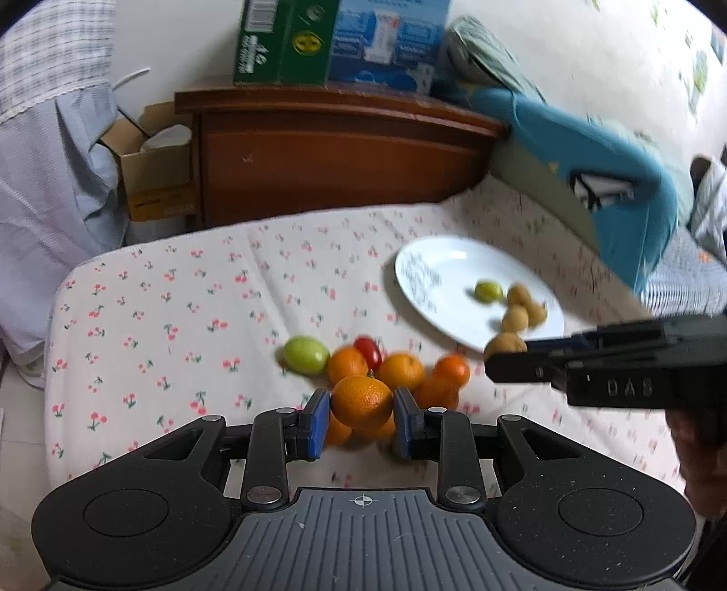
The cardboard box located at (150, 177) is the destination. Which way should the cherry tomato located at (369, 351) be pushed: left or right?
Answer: left
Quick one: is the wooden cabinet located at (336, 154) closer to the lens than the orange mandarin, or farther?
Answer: farther
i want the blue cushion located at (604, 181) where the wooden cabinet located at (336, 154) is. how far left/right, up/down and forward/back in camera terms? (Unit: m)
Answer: left 0.344; up 0.050; forward 0.099
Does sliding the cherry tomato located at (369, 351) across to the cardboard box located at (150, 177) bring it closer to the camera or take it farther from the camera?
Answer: farther
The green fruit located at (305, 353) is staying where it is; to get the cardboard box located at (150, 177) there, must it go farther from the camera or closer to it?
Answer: closer
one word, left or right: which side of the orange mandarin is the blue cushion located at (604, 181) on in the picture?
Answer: right
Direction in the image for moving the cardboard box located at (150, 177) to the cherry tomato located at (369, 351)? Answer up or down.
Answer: down
